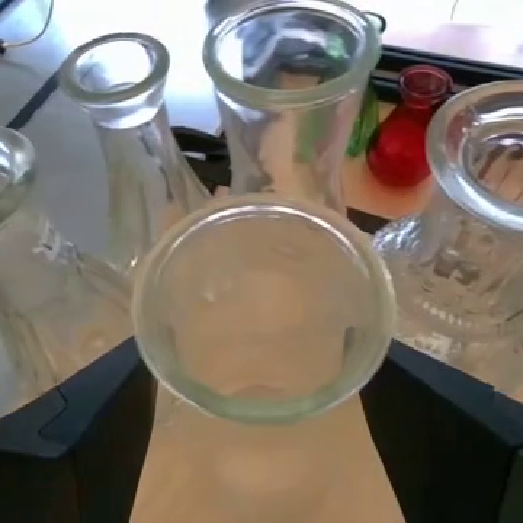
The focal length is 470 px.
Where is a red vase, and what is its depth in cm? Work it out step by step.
Position in the image: (397, 154)
Endpoints: (392, 185), (423, 65)
Span in pixels = sqrt((423 - 392)^2 + (185 - 65)^2) = 124 px
Real span: about 10.6 cm
Distance = focal length * real span / span in pixels = 470 * 10.6 / 124 = 40.2 cm
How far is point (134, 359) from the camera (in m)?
0.087
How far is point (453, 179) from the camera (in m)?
0.107
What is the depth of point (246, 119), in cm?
12.5
